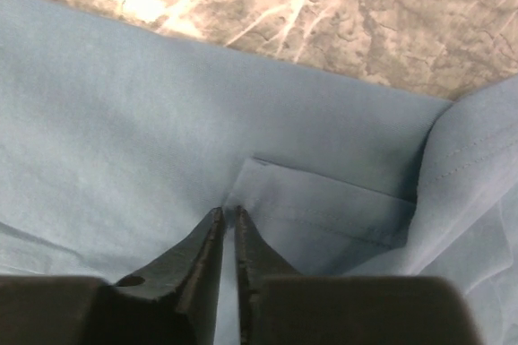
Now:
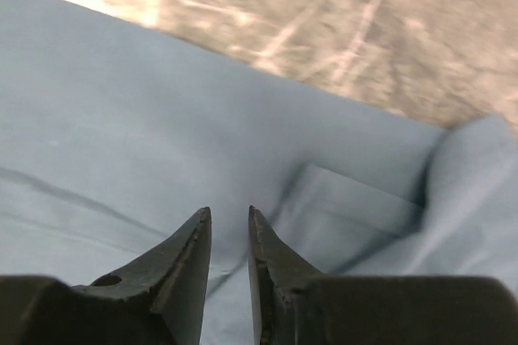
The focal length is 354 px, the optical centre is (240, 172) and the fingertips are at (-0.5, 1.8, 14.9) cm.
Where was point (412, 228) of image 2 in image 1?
[403, 233]
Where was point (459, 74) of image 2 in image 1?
[469, 20]
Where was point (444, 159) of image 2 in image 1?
[441, 142]
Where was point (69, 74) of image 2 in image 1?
out of view
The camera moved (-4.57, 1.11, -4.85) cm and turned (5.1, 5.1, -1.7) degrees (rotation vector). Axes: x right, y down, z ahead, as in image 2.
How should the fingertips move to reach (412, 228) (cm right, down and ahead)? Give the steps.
Same point in image 1: (403, 233)
Lens distortion: small
Corrected for the turn = (403, 233) rotated by (-5.1, -5.1, 1.7) degrees = (367, 268)
Parallax in x = 367 − 412 = -45 px
Pixels from centre = 367 − 240 = 127 px
Depth = (focal length × move right − pixels from centre × move ahead) / parallax = (354 × (-4.57) − 127 × (-4.85)) / (-45) = (-1617.78 − (-615.95)) / (-45) = -1001.83 / (-45) = 22.3 cm
Right of the camera = (x − centre x) × depth / focal length = (412 − 240) × 22.3 / 354 = 10.8 cm
Down from the camera = (y − centre y) × depth / focal length = (228 − 172) × 22.3 / 354 = 3.5 cm
Offset = (right, down, depth) − fingertips = (10.8, 3.5, 22.3) − (-0.5, 1.8, 14.9) = (11.3, 1.7, 7.4) cm
Between the fingers? no
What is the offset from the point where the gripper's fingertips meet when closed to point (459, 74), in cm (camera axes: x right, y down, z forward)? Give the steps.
Same point in image 1: (469, 20)
Lens distortion: small
Corrected for the turn = (469, 20) rotated by (-5.1, -5.1, 1.7) degrees = (424, 68)
Parallax in x = 424 − 459 = -35 px
Pixels from centre = 424 − 240 = 184 px
Depth = (focal length × move right − pixels from centre × move ahead) / parallax = (354 × (-4.57) − 184 × (-4.85)) / (-35) = (-1617.78 − (-892.4)) / (-35) = -725.38 / (-35) = 20.7 cm
Right of the camera = (x − centre x) × depth / focal length = (459 − 240) × 20.7 / 354 = 12.8 cm
Down from the camera = (y − centre y) × depth / focal length = (74 − 172) × 20.7 / 354 = -5.7 cm
Offset = (right, down, depth) − fingertips = (12.8, -5.7, 20.7) − (-0.5, 1.8, 14.9) = (13.3, -7.5, 5.8) cm
Between the fingers? no
